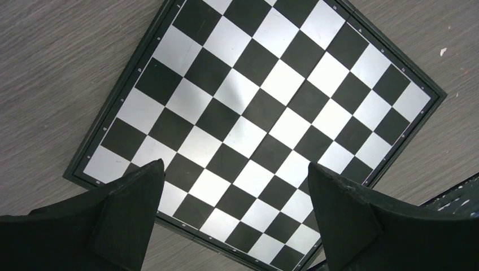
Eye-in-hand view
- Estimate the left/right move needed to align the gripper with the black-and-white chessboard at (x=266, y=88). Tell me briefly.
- 3.2 centimeters to the right, roughly.
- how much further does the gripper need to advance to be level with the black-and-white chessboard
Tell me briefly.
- 12.4 centimeters more.
